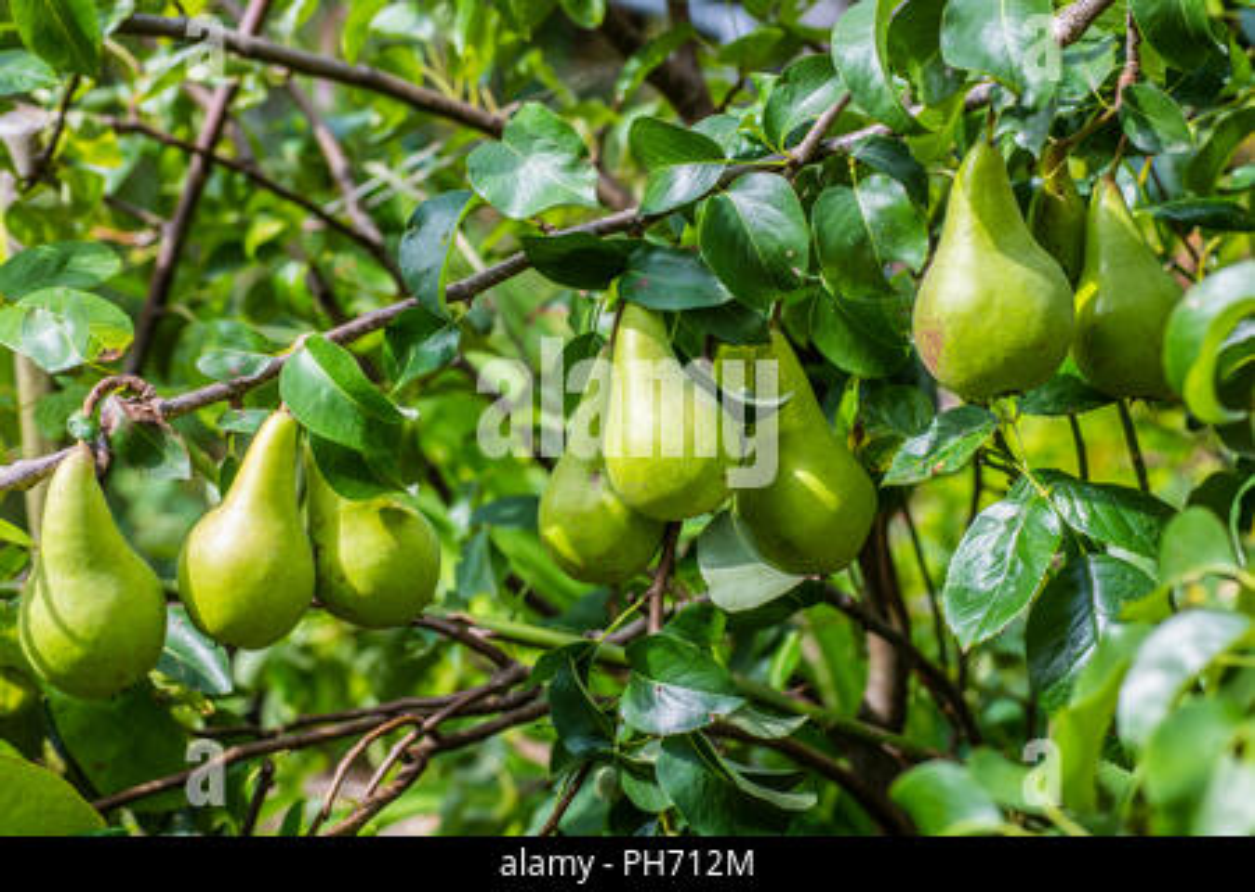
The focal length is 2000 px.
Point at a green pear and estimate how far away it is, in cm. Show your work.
Pixel: (991, 291)
Edge pixels: (980, 140), (997, 394)
Span in the image = sqrt((997 - 980)^2 + (394 - 140)^2) = 255 px
Physical span ≈ 10.3 cm
Distance from the camera = focal length * physical span / span in the image = 2000 * 10.3 / 255 = 80.8 cm
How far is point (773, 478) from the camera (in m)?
0.87
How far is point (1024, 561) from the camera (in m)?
0.86
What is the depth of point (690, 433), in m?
0.84
